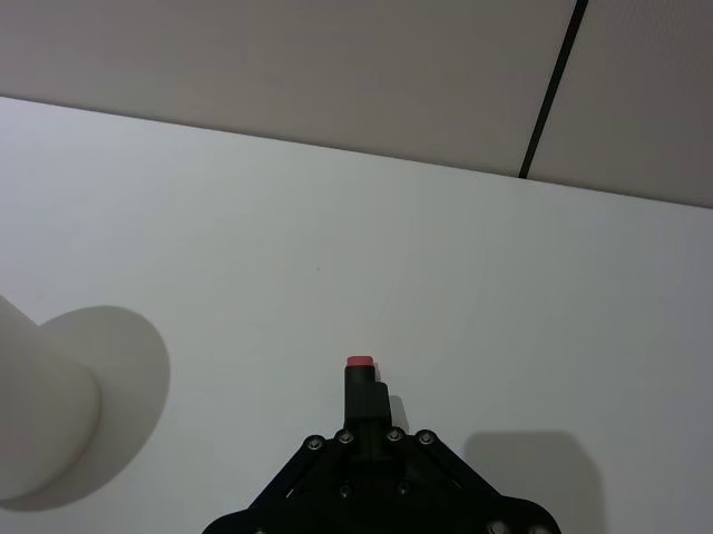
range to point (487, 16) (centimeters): 19.2
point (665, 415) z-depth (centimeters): 20.0
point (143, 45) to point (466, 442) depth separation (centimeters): 6.2
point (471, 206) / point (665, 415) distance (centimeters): 13.9
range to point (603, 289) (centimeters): 22.7
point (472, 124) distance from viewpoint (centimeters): 24.3
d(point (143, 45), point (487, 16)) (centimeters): 19.8
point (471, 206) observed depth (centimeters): 25.5
